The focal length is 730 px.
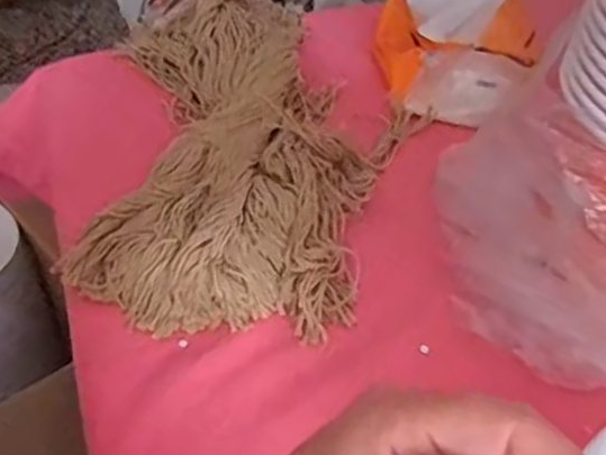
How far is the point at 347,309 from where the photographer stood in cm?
45.0

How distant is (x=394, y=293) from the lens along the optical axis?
47.0cm

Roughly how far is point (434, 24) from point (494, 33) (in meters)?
0.053

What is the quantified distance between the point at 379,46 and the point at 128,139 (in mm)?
251

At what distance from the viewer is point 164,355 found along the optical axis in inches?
16.89

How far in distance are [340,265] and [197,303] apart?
0.092 meters

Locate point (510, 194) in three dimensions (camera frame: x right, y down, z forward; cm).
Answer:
(13.4, -2.1, 47.4)

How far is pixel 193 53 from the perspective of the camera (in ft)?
1.914

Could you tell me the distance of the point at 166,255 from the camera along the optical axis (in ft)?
1.502

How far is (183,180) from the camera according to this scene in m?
0.478

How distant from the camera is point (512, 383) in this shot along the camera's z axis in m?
0.415

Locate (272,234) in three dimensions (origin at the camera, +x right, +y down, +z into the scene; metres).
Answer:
(-0.019, 0.004, 0.458)

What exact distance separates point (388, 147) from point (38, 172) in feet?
1.039

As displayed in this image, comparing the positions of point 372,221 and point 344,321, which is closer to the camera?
point 344,321

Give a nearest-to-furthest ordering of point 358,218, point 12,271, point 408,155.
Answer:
point 358,218 → point 408,155 → point 12,271

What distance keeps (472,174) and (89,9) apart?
6.655ft

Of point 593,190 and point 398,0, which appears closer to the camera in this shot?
point 593,190

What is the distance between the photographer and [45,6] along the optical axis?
2.174m

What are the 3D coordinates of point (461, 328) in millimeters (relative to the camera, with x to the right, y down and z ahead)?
(94, 60, 437)

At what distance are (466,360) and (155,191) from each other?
22.2 centimetres

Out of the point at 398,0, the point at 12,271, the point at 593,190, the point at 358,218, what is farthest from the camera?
the point at 12,271

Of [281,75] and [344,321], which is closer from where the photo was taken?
[344,321]

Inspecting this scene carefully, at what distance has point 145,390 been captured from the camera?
0.414m
